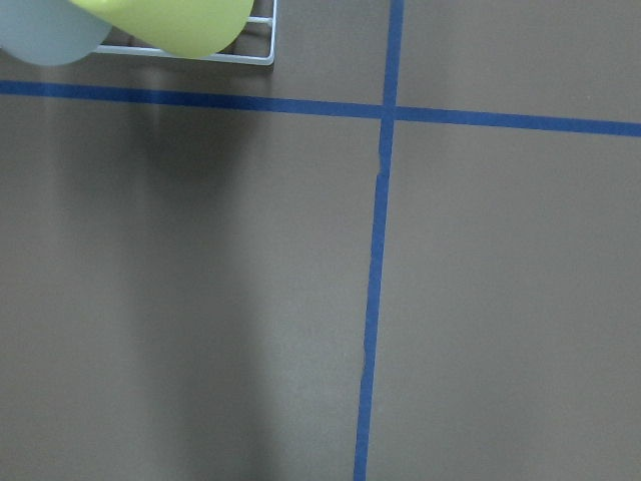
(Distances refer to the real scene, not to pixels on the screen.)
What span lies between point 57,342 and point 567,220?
40.5 centimetres

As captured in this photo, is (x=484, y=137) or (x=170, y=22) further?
(x=484, y=137)

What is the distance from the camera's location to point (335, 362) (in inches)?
14.41

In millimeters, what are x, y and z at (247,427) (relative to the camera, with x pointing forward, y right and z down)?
(370, -59, 151)

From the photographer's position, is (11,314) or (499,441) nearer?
(11,314)

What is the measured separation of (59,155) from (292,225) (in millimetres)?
179

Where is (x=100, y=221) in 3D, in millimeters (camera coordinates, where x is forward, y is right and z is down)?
(348, -166, -13)

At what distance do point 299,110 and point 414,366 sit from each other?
0.712 ft

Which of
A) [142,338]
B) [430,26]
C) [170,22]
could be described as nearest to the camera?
[170,22]

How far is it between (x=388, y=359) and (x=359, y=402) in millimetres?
42

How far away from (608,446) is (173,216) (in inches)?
15.67

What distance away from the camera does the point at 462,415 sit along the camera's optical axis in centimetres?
37.5

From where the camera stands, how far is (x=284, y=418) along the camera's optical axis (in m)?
0.370

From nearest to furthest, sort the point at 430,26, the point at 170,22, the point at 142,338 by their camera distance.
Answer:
the point at 170,22 < the point at 430,26 < the point at 142,338

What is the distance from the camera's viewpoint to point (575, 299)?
36.6 cm

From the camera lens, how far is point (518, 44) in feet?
1.119

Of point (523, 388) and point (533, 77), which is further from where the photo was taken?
point (523, 388)

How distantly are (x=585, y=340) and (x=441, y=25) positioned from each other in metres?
0.269

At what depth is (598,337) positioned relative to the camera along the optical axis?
1.215ft

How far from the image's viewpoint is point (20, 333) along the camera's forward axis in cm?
35.6

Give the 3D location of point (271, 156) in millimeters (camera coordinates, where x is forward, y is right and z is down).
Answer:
(346, -37, -61)

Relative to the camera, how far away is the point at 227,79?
338 mm

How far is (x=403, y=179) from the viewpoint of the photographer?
35.1cm
